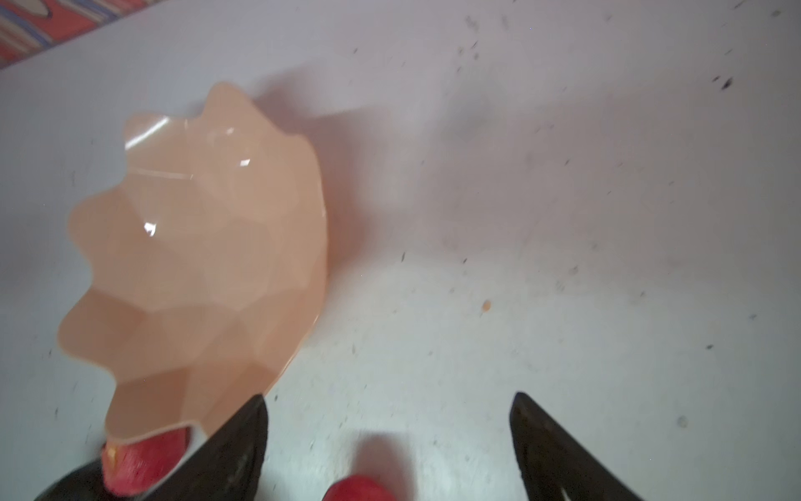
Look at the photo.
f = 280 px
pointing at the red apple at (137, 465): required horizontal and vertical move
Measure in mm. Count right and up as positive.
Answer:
-196, -157
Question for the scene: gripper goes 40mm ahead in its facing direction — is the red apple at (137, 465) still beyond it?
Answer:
yep
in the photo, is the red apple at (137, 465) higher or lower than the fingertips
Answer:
lower
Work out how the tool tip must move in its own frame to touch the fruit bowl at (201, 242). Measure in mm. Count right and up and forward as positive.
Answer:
-185, -36, 198
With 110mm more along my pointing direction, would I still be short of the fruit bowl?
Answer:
yep
